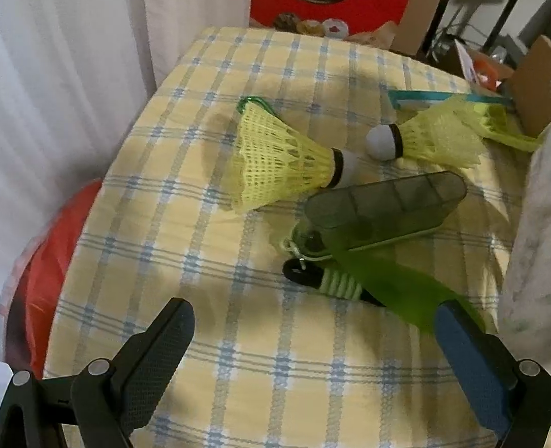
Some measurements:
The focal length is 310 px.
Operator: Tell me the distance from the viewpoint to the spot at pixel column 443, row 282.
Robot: 6.9 in.
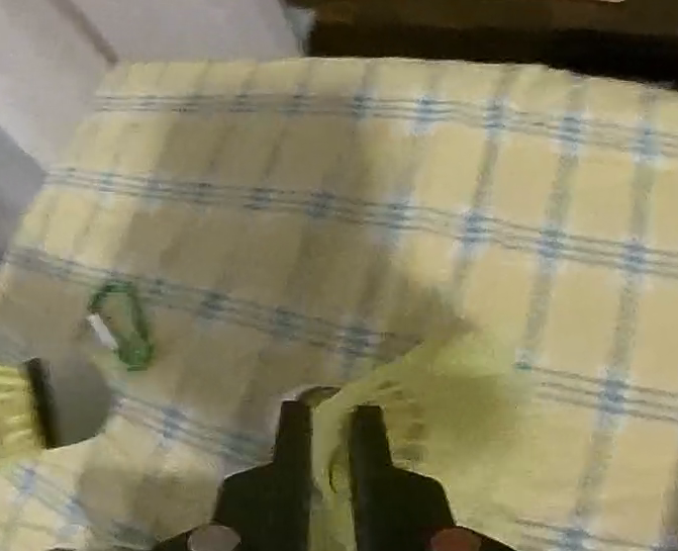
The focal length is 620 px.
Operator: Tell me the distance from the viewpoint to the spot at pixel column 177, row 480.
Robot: 8.2 in.
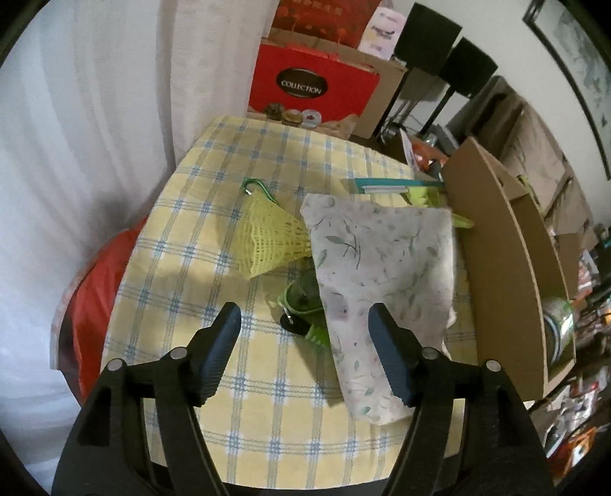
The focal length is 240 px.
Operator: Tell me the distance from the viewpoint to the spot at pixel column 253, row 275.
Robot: 6.5 in.
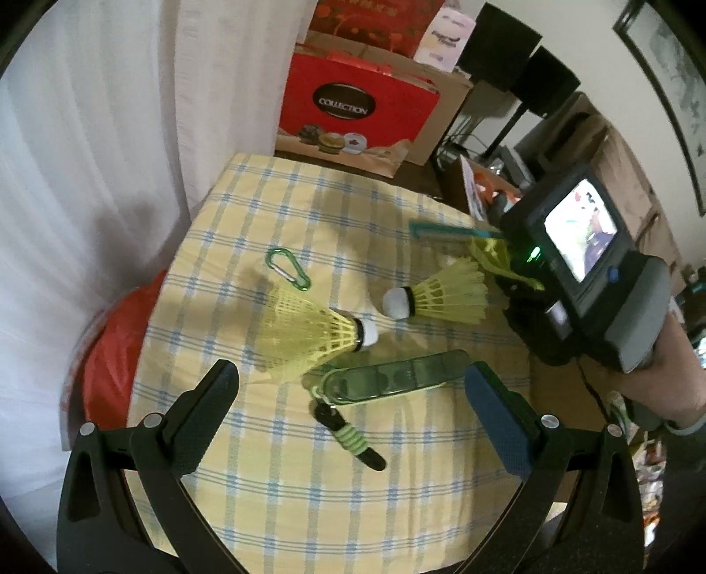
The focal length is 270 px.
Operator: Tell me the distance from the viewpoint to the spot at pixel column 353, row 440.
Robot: 6.5 in.
